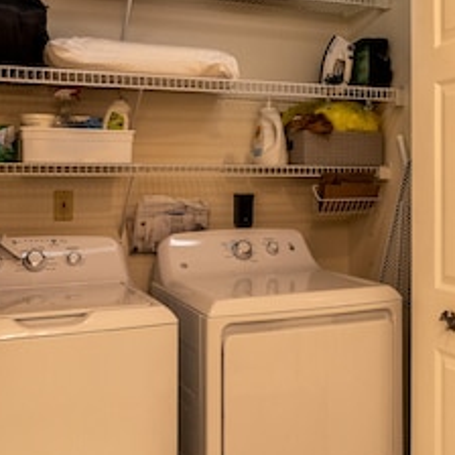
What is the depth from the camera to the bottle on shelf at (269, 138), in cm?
266.3
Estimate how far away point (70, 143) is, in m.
2.21
